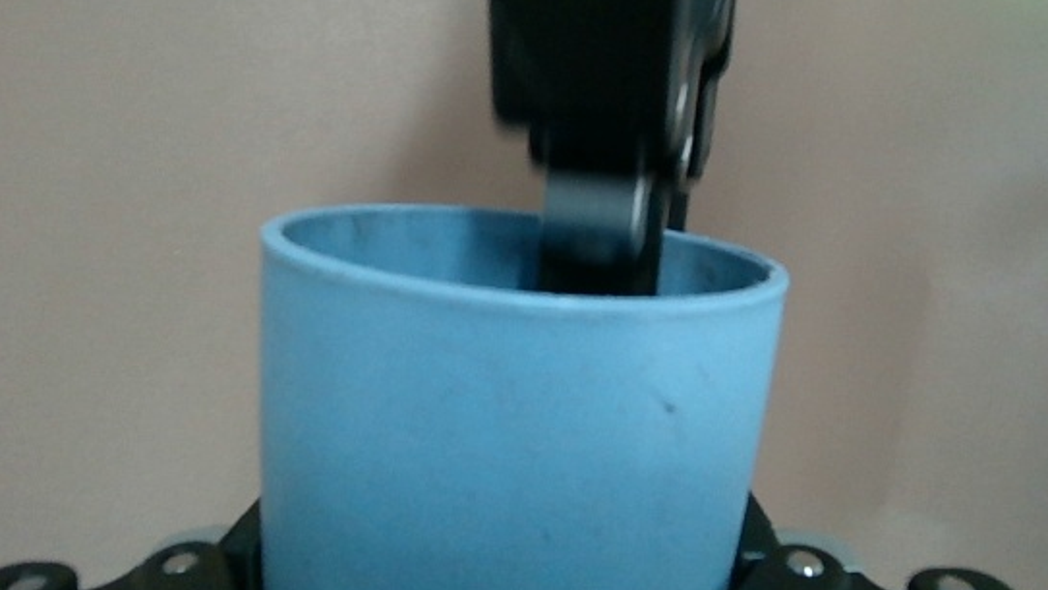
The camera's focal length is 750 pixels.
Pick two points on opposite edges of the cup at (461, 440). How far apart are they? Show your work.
Actual span ≈ 7.0 cm
Opposite edges: (263, 440), (758, 440)
Apparent span = 758 - 263 = 495 px
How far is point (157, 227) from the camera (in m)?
0.421
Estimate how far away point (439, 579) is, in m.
0.092
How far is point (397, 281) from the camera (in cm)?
8.5
